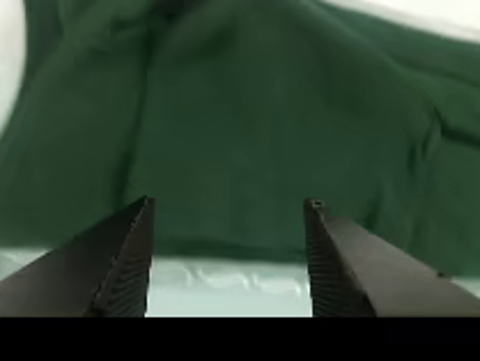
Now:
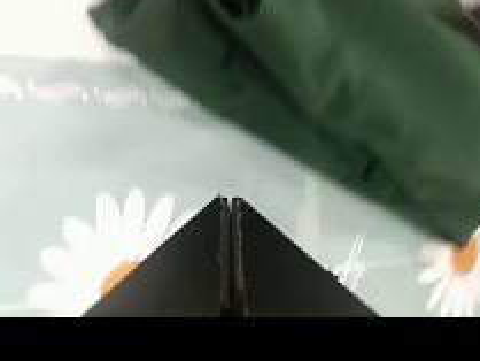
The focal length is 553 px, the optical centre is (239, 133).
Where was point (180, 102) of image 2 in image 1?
[283, 286]
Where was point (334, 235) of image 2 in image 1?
out of view
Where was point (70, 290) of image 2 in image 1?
out of view
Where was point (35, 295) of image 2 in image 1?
out of view
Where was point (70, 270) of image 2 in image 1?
out of view
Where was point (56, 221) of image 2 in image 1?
out of view
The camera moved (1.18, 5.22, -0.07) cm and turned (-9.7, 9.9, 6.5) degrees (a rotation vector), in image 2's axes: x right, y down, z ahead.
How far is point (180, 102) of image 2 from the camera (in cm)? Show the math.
Match in image 1: (283, 286)
Lens distortion: small
With the camera's turn undone = (283, 286) rotated by (9.7, -9.9, -6.5) degrees = (199, 188)
Shift in y = 188 - 102 = 86 px
Pixels from centre = 188 - 133 = 55 px
Depth = (focal length × move down - pixels from centre × move ahead) / shift = (553 × 5.22 - 55 × (-0.07)) / 86 = (2886.66 - (-3.85)) / 86 = 2890.51 / 86 = 33.6 cm
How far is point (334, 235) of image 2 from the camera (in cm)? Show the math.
Match in image 1: out of view, so can't triangulate
Depth by eye ≈ 40.6 cm
